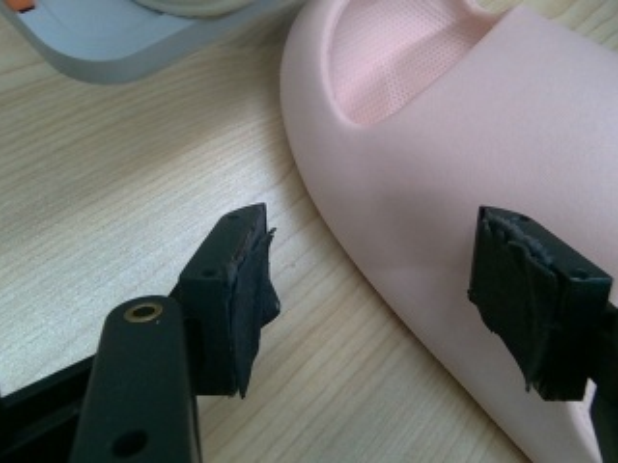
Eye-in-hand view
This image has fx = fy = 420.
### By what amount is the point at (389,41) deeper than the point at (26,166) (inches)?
Approximately 0.9 in.

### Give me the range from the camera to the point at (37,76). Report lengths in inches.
Approximately 5.9 in.

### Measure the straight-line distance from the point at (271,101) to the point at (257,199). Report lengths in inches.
Around 1.7 in, point to point.

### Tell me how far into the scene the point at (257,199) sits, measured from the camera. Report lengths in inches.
Its depth is about 6.1 in.

